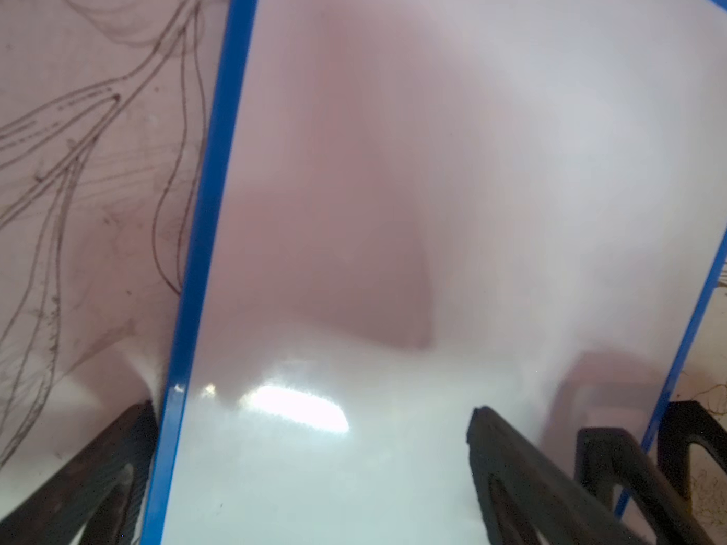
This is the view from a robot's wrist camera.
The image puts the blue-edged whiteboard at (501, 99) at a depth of 10.4 cm.
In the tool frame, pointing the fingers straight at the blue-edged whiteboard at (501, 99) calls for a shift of 5.6 cm right and 7.3 cm up.
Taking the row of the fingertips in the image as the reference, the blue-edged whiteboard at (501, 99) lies above it.
